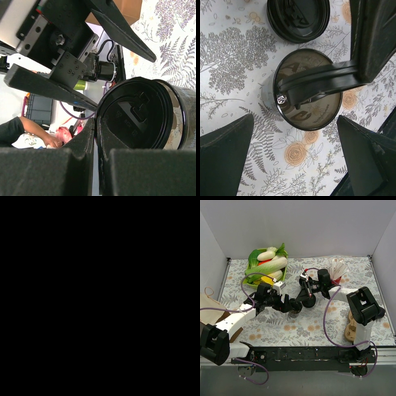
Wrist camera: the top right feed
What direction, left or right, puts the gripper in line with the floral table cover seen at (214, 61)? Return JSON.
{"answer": "left"}
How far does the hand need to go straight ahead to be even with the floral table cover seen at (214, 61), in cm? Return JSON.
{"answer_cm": 10}
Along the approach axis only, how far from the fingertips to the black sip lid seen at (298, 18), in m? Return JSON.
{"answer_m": 0.16}
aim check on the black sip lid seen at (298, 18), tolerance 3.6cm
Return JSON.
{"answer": true}
